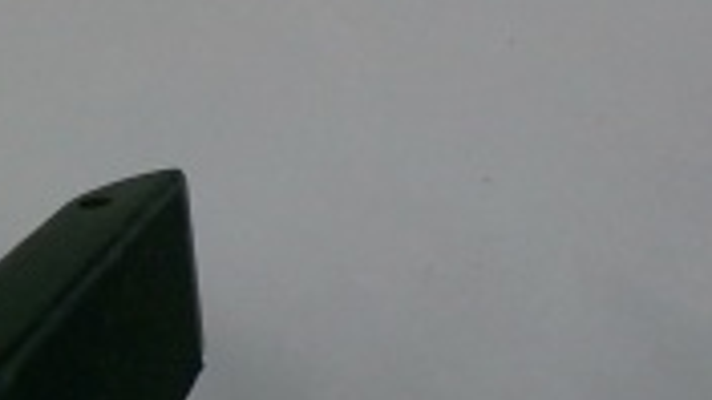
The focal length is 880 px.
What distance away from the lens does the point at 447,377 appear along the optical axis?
0.148 meters

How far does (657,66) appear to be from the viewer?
20.8cm

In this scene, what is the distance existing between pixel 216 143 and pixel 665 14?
0.406 feet

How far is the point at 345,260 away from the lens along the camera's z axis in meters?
0.162

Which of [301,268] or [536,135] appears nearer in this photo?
[301,268]

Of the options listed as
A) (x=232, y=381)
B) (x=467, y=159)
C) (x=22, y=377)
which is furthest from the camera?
(x=467, y=159)

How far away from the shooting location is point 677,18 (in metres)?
0.223

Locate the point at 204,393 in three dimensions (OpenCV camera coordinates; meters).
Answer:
(-0.023, 0.030, 0.143)

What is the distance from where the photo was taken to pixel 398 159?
0.180 meters

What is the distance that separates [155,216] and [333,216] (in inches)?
3.25

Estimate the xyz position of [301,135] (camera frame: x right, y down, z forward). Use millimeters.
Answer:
(-10, -13, 182)

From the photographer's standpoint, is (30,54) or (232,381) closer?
(232,381)

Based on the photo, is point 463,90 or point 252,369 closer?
point 252,369

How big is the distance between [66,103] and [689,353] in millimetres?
129

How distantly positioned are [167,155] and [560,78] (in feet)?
0.295

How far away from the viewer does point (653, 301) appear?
16.2 cm

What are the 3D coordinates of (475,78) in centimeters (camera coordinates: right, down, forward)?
(2.8, -2.8, 19.9)

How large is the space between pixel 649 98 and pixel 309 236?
0.090 m

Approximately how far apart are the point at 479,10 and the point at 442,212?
69 millimetres

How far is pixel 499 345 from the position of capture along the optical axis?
15.3 centimetres

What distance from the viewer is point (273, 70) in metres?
0.194

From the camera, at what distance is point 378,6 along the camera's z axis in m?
0.213

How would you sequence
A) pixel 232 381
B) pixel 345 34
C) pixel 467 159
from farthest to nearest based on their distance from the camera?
pixel 345 34, pixel 467 159, pixel 232 381
